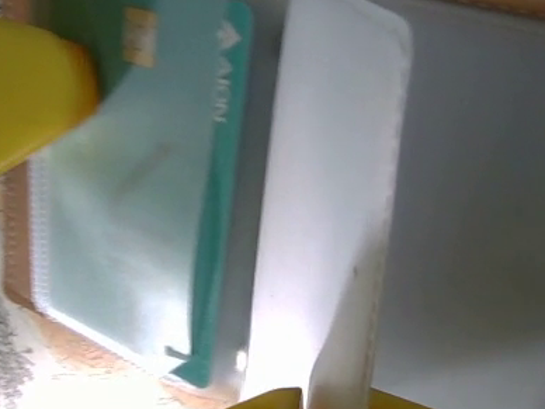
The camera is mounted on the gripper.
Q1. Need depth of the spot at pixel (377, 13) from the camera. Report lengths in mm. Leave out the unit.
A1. 96

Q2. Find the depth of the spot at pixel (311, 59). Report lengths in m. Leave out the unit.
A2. 0.099

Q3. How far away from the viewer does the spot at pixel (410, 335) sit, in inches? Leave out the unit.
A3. 4.4

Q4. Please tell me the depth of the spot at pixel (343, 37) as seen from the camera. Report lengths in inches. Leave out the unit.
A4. 3.8

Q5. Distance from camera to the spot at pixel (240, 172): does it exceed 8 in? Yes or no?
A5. No.

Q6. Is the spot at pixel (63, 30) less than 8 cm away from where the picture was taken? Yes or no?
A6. No.

